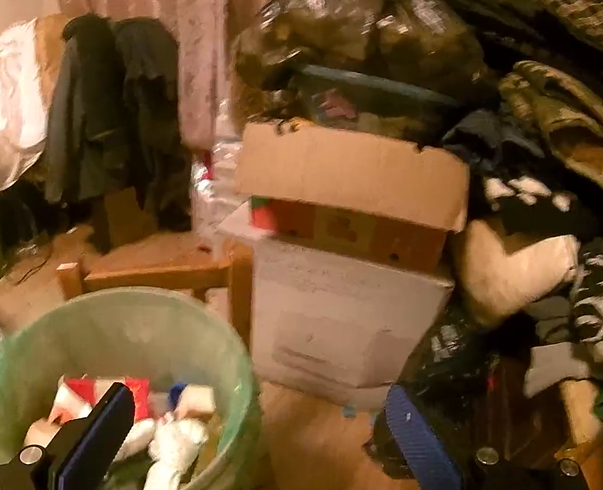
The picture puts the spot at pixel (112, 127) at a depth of 993 millimetres.
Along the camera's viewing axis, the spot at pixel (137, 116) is 1033 millimetres out.
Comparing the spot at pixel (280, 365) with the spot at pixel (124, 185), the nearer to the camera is the spot at pixel (280, 365).
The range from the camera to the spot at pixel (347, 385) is 774 millimetres.
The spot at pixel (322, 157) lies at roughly 526 millimetres from the camera.
